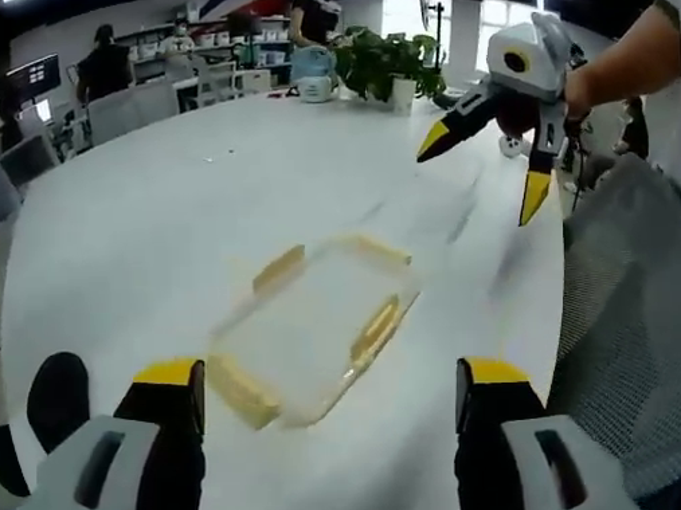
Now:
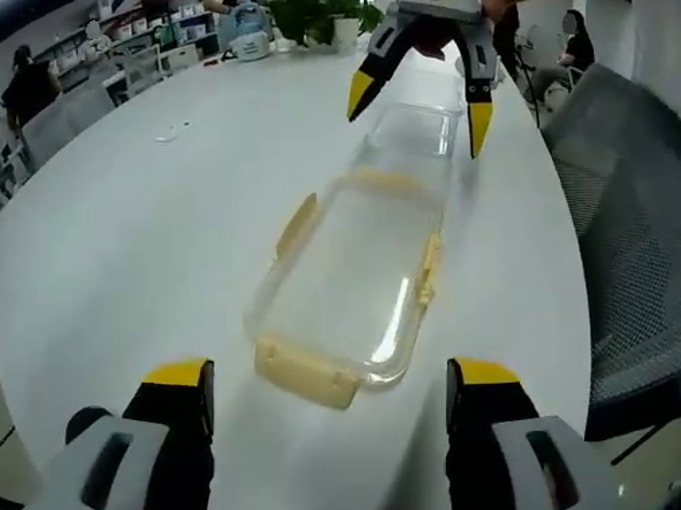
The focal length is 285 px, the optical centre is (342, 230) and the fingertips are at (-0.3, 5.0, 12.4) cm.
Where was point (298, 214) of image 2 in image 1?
[283, 258]
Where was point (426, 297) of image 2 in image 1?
[364, 360]
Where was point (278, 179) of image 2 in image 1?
[286, 224]
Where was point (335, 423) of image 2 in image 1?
[252, 440]
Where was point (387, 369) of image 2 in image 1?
[307, 411]
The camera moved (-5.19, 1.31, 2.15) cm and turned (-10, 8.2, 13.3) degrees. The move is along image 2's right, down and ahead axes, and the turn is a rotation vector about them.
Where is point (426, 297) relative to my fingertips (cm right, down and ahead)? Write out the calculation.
In image 1: (364, 360)
Lens distortion: small
Without the rotation = (364, 360) rotated by (10, -8.2, -13.3) degrees = (345, 300)
Shift in x = 345 - 426 = -81 px
Pixels from centre = 345 - 342 = 3 px
Depth = (focal length * move right - pixels from centre * move ahead) / shift = (285 * (-5.19) - 3 * 2.15) / (-81) = (-1479.15 - 6.45) / (-81) = -1485.6 / (-81) = 18.3 cm
Right of the camera ≈ 5.7 cm
Down from the camera ≈ 4.6 cm
Offset = (right, down, depth) - fingertips = (5.7, 4.6, 18.3) - (-0.3, 5.0, 12.4) = (6.0, -0.4, 5.9) cm
Between the fingers? no
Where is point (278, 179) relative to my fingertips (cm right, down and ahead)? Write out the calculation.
In image 1: (286, 224)
Lens distortion: small
Without the rotation = (286, 224) rotated by (10, -8.2, -13.3) degrees = (235, 191)
Shift in x = 235 - 278 = -43 px
Pixels from centre = 235 - 342 = -107 px
Depth = (focal length * move right - pixels from centre * move ahead) / shift = (285 * (-5.19) - (-107) * 2.15) / (-43) = (-1479.15 - (-230.05)) / (-43) = -1249.1 / (-43) = 29.0 cm
Right of the camera ≈ -6.7 cm
Down from the camera ≈ -5.4 cm
Offset = (right, down, depth) - fingertips = (-6.7, -5.4, 29.0) - (-0.3, 5.0, 12.4) = (-6.4, -10.4, 16.6) cm
Between the fingers? no
